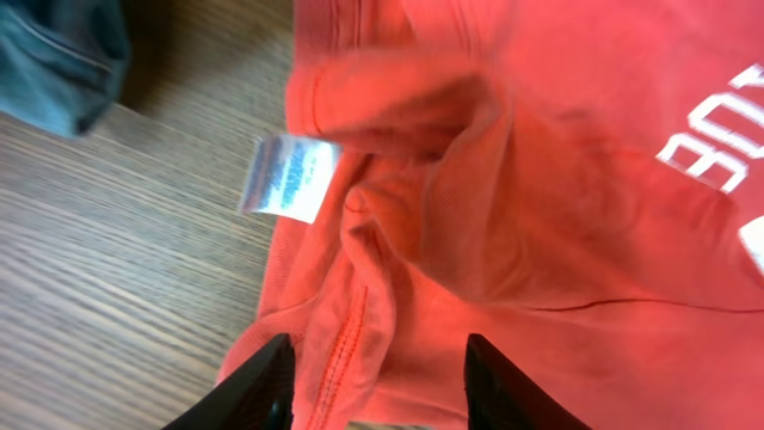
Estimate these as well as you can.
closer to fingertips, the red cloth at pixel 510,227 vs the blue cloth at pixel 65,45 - The red cloth
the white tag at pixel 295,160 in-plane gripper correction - Left 1.3 inches; up 1.0 inches
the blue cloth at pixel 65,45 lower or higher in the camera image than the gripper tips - Higher
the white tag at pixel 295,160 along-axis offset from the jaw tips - 3.1 inches
